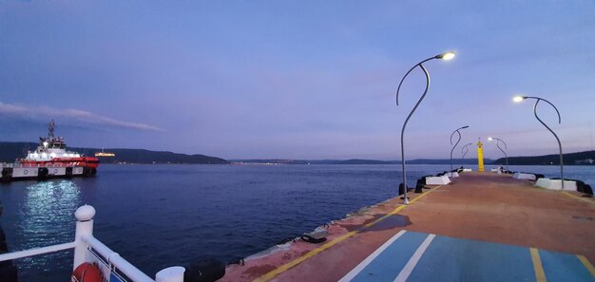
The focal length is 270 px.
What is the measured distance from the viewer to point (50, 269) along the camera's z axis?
11.9 metres

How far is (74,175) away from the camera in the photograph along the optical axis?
69.4 metres

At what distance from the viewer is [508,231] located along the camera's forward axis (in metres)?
8.54

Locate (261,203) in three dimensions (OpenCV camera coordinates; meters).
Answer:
(-4.13, 7.27, 31.53)

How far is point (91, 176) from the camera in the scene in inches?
3078

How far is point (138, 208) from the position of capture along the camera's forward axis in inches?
1125

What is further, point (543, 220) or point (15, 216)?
point (15, 216)

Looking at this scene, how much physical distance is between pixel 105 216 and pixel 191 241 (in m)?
13.7

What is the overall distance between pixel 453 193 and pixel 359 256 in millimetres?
14773

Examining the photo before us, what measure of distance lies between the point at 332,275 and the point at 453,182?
25.9 meters

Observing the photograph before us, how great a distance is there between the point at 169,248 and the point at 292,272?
40.9 ft

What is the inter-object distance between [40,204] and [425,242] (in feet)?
132

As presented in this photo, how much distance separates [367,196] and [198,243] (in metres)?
27.2

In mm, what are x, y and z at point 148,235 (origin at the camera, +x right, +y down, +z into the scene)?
(-9671, 6180, 17688)

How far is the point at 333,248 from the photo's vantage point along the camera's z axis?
269 inches

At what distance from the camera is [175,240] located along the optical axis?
16.6 m

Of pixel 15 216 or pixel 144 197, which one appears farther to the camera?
pixel 144 197

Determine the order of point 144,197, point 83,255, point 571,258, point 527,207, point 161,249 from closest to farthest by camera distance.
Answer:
point 83,255, point 571,258, point 527,207, point 161,249, point 144,197

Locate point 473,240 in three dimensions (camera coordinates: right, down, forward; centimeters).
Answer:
(486, 275, 750)

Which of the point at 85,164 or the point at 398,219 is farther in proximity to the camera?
the point at 85,164

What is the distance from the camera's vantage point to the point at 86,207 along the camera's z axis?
12.9ft

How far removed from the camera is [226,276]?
17.0ft

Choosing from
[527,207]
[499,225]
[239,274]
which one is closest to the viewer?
[239,274]
